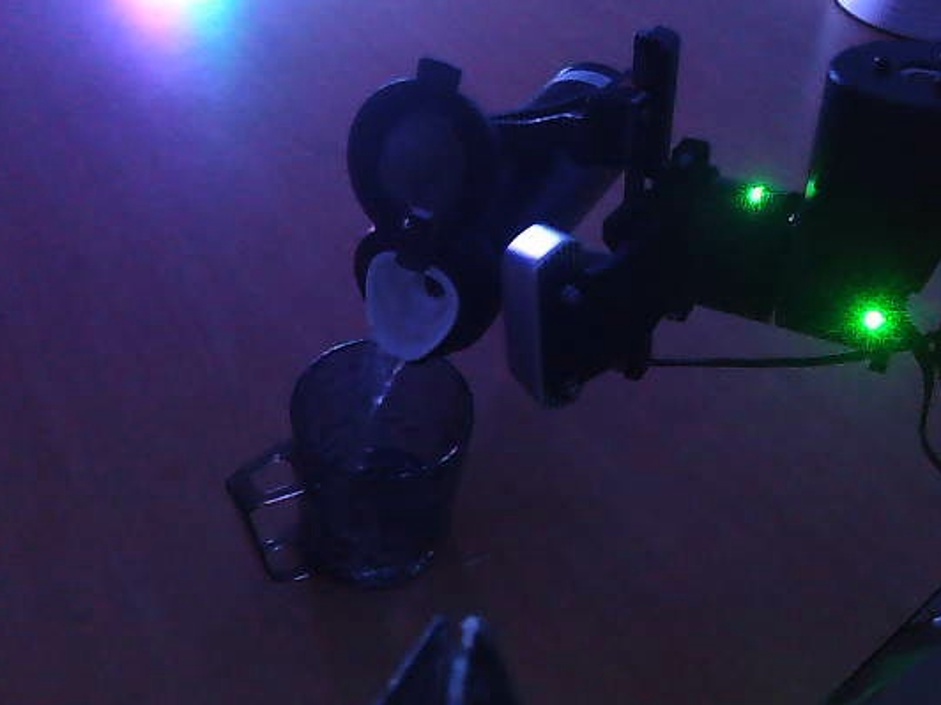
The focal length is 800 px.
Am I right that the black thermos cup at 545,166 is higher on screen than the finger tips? Yes.
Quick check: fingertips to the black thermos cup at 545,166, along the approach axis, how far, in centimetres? 27.1 centimetres.
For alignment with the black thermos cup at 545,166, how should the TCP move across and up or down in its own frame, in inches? 0.5 inches to the right / 1.1 inches down.
